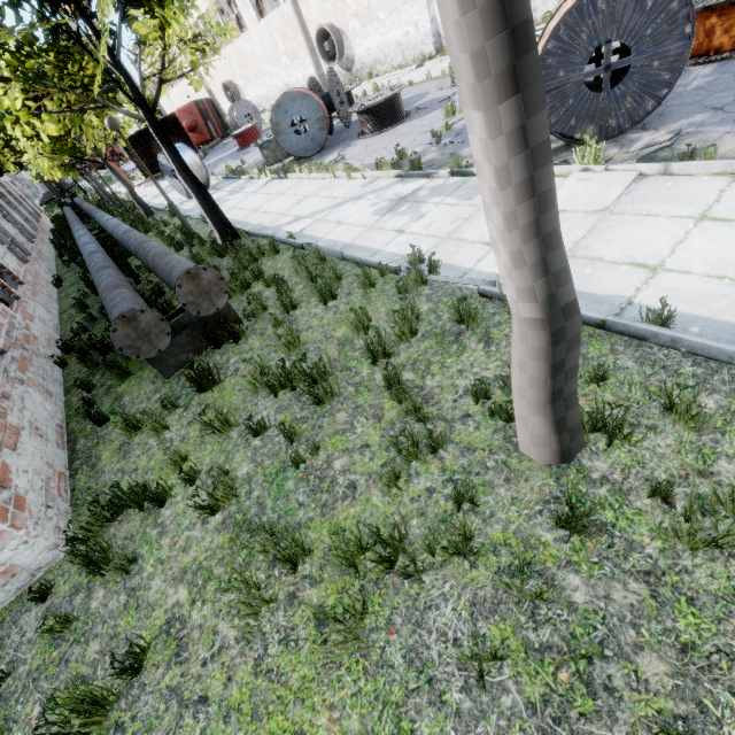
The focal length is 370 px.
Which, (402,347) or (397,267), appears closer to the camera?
(402,347)

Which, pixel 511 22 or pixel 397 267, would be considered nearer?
pixel 511 22

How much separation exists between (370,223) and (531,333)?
19.8 feet

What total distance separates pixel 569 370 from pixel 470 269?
307cm

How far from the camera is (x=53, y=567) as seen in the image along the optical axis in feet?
13.4

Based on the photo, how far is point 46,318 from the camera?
33.2 feet

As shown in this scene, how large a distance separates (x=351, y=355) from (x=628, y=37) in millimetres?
6170

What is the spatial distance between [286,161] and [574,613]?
17062 mm

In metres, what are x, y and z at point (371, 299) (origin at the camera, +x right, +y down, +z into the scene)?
(0.06, -1.03, 5.54)

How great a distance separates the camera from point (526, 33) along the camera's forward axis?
1270 mm

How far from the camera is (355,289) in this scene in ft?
19.4

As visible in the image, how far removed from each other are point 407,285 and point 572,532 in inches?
144

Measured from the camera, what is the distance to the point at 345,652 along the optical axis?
8.30 feet

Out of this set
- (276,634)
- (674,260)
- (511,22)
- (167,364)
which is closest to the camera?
(511,22)

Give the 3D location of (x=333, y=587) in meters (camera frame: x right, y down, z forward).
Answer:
(-0.26, 1.71, 2.87)

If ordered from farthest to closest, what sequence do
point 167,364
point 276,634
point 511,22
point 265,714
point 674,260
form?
1. point 167,364
2. point 674,260
3. point 276,634
4. point 265,714
5. point 511,22

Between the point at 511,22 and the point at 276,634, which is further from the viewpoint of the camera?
the point at 276,634

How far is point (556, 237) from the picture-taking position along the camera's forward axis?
182 centimetres

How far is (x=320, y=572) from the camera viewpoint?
9.78ft

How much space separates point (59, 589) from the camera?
385cm

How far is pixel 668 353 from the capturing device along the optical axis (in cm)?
320

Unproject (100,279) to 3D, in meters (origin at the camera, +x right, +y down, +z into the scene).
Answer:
(-5.18, -1.71, 7.13)

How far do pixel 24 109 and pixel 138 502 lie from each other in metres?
8.22
